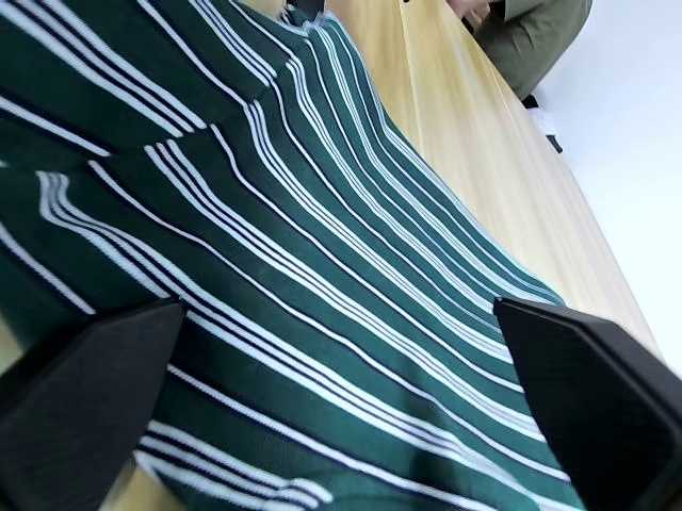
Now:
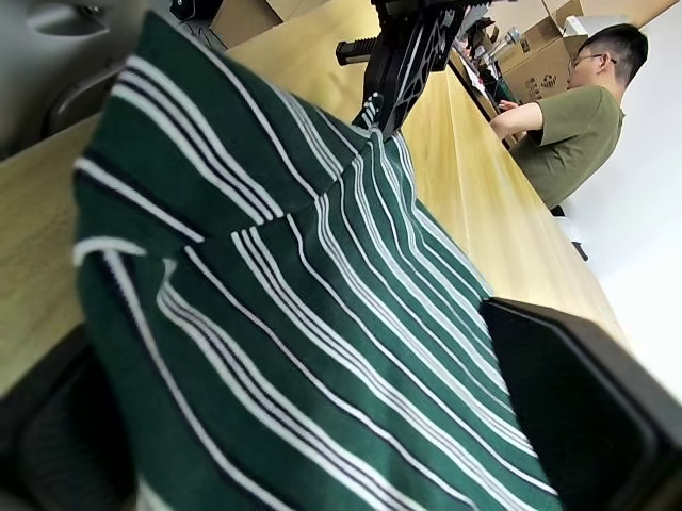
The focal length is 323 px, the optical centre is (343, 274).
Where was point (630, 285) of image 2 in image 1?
[604, 167]
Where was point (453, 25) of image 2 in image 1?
out of view
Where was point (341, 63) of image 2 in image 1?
out of view
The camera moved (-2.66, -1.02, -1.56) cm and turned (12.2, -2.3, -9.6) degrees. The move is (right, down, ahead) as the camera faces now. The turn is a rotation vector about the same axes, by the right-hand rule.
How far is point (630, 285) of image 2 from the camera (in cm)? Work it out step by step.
In image 1: (604, 167)
Lens distortion: small
Without the rotation = (604, 167) rotated by (-12.2, 2.3, 9.6) degrees = (626, 282)
Shift in x = 626 - 630 = -4 px, too small to triangulate
Depth ≈ 99.3 cm
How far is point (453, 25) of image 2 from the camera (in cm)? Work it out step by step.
In image 1: out of view, so can't triangulate
Depth ≈ 23.1 cm
